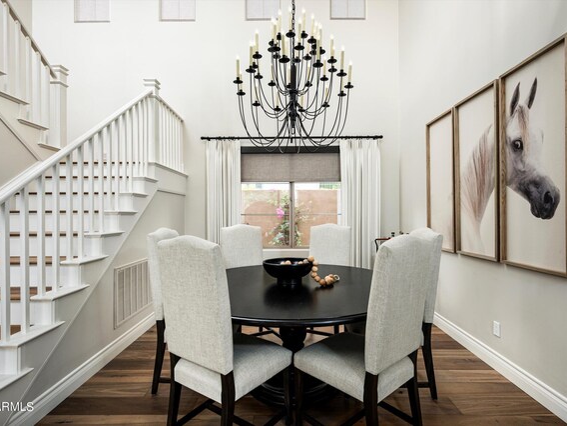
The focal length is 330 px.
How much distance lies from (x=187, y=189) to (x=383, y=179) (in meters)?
2.62

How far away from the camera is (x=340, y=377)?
1.52 metres

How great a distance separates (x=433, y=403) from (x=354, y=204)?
2.57 m

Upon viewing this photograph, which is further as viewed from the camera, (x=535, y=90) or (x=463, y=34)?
(x=463, y=34)

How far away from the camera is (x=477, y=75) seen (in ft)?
8.84

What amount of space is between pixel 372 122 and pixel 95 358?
156 inches

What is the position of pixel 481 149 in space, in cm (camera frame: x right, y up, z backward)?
(156, 50, -262)

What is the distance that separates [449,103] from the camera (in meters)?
3.13

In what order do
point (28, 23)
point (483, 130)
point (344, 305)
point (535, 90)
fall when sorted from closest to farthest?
point (344, 305) → point (535, 90) → point (483, 130) → point (28, 23)

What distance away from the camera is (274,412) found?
1956 mm

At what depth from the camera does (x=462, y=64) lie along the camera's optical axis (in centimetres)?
290

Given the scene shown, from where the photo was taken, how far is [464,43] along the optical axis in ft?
9.36

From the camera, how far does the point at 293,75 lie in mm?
2204

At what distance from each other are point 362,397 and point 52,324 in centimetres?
175

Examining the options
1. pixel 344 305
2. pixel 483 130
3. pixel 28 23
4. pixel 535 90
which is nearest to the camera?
pixel 344 305

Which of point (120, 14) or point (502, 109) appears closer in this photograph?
point (502, 109)

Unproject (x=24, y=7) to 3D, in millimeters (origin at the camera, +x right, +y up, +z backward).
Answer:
(-3338, 2643, -4264)

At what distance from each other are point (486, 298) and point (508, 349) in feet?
1.28

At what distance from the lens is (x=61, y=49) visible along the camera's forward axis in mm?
4361

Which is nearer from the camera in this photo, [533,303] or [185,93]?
[533,303]

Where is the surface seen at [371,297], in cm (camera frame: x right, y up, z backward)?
(37, -36, -141)

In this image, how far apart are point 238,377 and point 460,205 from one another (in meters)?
2.42

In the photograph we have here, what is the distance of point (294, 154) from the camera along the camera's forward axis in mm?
4395
